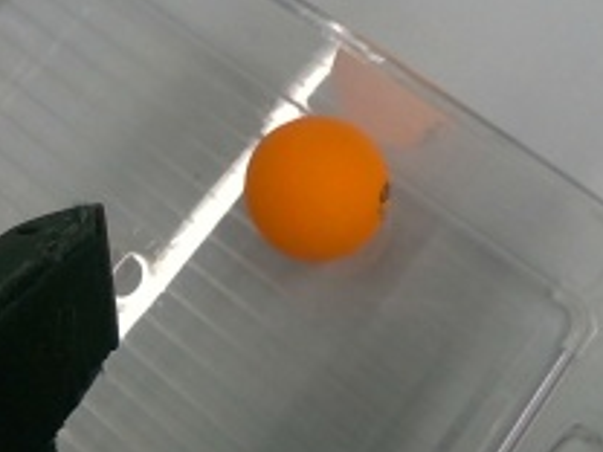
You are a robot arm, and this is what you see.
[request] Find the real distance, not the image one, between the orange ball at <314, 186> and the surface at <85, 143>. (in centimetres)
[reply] about 9.9 centimetres
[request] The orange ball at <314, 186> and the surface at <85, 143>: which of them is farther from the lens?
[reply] the surface at <85, 143>
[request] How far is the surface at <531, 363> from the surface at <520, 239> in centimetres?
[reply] about 3.8 centimetres
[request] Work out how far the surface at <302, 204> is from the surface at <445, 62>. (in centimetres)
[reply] about 8.2 centimetres
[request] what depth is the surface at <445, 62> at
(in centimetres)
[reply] about 20.8 centimetres
